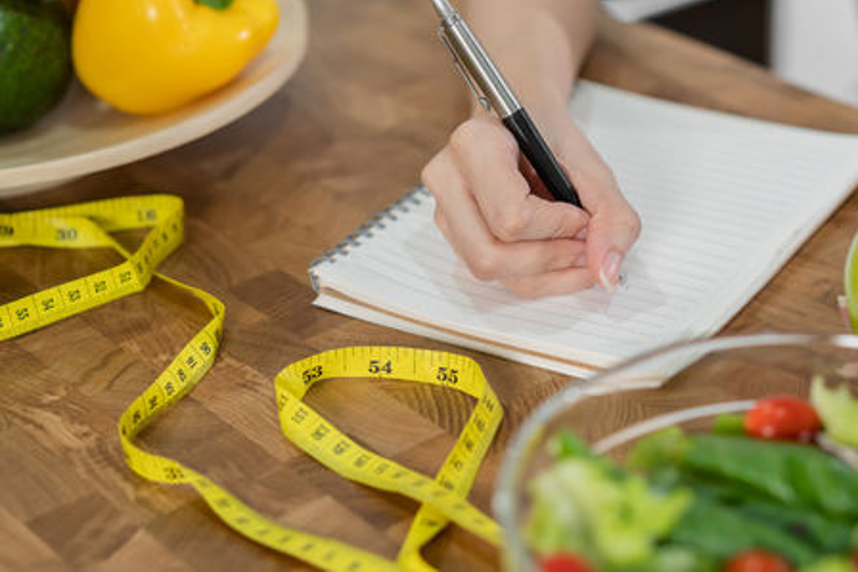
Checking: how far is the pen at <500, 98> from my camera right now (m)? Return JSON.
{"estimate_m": 0.569}
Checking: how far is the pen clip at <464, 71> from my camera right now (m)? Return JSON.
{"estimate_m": 0.586}
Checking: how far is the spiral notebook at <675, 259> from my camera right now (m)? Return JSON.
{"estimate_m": 0.579}
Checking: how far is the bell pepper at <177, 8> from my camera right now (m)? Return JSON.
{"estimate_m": 0.619}
